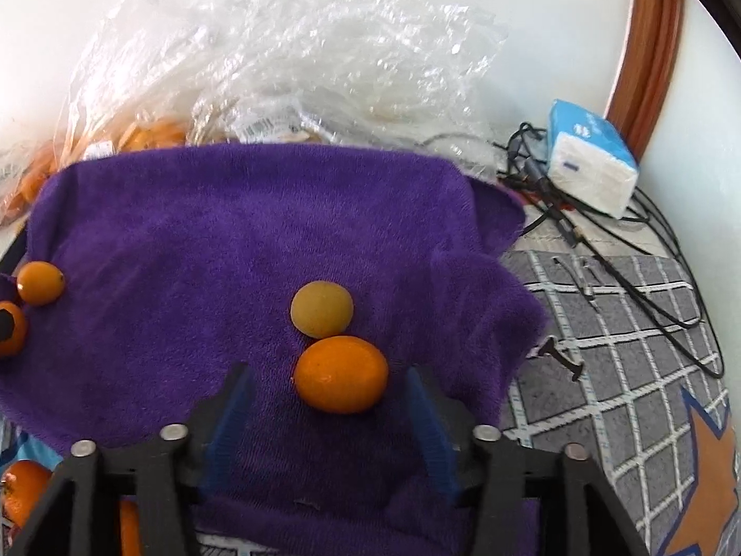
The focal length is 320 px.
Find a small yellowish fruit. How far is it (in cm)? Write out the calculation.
Position in the image: (322, 309)
Opposite edges: (294, 296), (349, 323)
Span in the image = √((349 - 294)² + (323 - 296)²) = 61 px
Actual span ≈ 2.7 cm
Depth = focal length · actual span / span in the image = 320 · 2.7 / 61 = 14.2 cm
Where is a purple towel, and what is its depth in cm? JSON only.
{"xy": [229, 224], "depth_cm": 19.9}
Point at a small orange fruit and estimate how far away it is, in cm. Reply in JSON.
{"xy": [341, 374], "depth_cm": 11.6}
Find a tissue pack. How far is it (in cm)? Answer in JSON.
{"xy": [591, 161], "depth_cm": 19.4}
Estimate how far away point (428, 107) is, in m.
0.248
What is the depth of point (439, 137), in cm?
24.9
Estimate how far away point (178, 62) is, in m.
0.230
